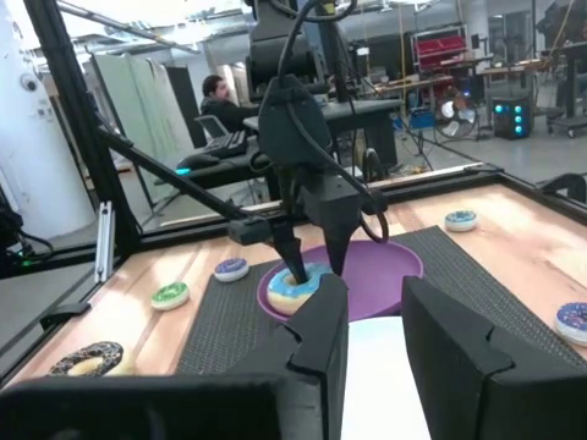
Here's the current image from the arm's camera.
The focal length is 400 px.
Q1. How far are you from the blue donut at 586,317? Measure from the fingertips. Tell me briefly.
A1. Roughly 32.4 cm.

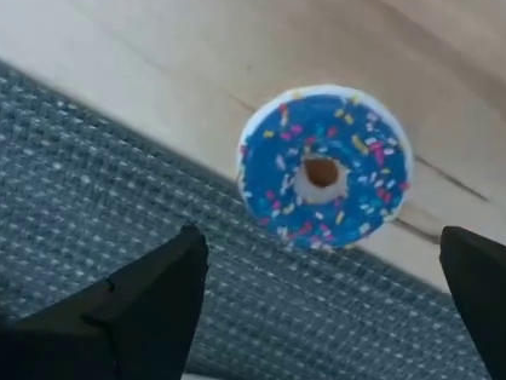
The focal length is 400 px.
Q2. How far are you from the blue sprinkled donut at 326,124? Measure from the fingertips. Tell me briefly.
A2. Roughly 3.3 cm.

